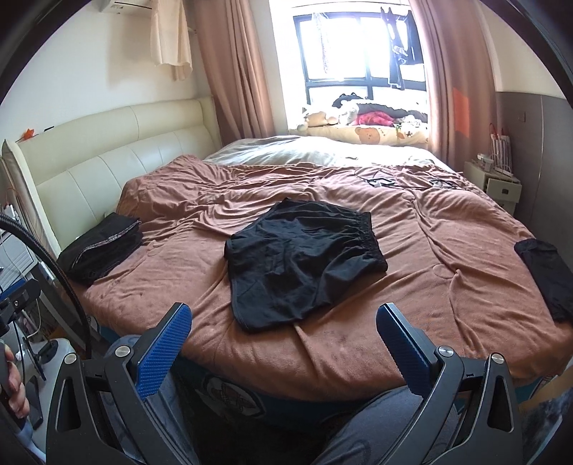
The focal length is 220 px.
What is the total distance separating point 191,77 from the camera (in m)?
1.395

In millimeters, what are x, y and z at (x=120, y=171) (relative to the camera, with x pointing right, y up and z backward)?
(-820, 372, -861)

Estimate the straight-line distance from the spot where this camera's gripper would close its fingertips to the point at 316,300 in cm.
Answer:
21.5

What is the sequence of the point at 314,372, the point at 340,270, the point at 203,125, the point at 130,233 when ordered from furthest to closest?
the point at 203,125 → the point at 130,233 → the point at 340,270 → the point at 314,372

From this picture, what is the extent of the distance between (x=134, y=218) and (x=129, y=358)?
69.2 centimetres

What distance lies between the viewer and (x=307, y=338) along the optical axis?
0.290 m

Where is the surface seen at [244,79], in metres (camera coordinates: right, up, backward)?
(-0.289, 1.157, -1.247)

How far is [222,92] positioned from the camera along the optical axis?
1.365 metres

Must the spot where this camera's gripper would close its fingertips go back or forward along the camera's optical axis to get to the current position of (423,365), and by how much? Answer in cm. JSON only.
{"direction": "back", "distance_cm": 6.3}

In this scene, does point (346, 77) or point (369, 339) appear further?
point (346, 77)

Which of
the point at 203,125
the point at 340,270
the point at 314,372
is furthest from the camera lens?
the point at 203,125

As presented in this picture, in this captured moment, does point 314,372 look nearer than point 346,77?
Yes

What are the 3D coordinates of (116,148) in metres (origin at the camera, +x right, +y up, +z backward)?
(-0.880, 0.511, -0.853)

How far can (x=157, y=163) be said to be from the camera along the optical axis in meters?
1.092

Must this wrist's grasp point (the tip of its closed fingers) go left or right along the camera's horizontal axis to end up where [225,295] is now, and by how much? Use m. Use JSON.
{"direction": "left", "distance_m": 0.111}

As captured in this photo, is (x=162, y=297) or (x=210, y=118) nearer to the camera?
(x=162, y=297)

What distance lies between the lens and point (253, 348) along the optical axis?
293 millimetres

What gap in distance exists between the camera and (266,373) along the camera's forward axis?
26.7 centimetres

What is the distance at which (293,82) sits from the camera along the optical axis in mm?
1519

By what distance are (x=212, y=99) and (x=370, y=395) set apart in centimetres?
199.3

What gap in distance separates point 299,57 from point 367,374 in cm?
220.3

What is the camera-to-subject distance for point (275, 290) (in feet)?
1.209

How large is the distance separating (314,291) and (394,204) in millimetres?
400

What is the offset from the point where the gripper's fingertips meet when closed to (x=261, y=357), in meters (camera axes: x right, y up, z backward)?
(-0.035, -0.113, -0.150)

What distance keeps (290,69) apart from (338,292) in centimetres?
188.4

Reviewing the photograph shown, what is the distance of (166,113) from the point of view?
1.144 meters

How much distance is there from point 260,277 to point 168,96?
64.24 inches
